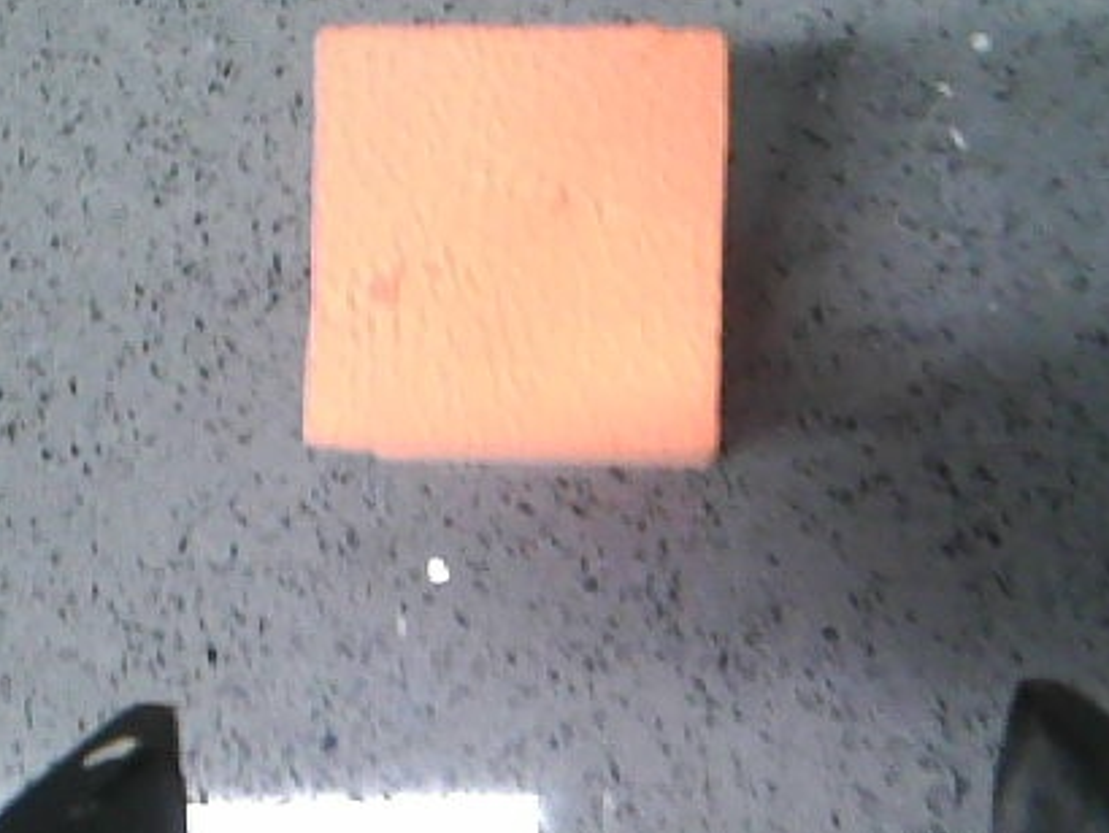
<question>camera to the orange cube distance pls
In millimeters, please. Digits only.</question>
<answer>190</answer>
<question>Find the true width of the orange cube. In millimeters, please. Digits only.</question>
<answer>58</answer>
